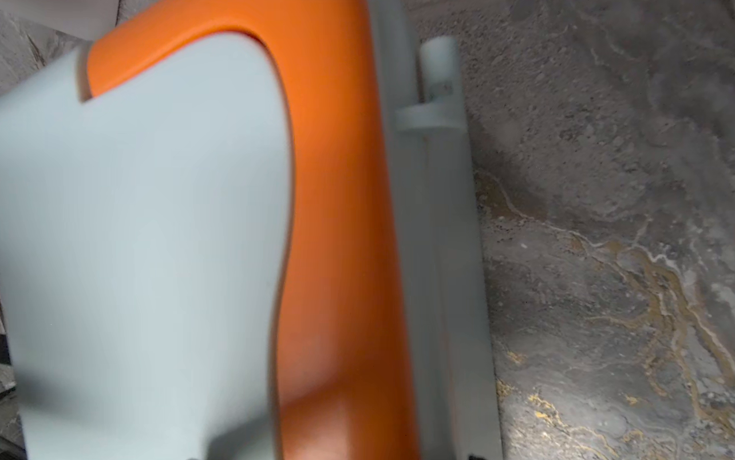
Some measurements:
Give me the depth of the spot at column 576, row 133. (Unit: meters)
0.196 m
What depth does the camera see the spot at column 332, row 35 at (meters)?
0.073 m
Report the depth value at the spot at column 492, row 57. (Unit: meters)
0.210 m
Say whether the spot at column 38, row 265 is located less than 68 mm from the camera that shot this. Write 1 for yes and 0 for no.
0
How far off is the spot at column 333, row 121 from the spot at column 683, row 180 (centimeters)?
18.0 cm
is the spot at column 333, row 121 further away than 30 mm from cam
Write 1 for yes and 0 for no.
1
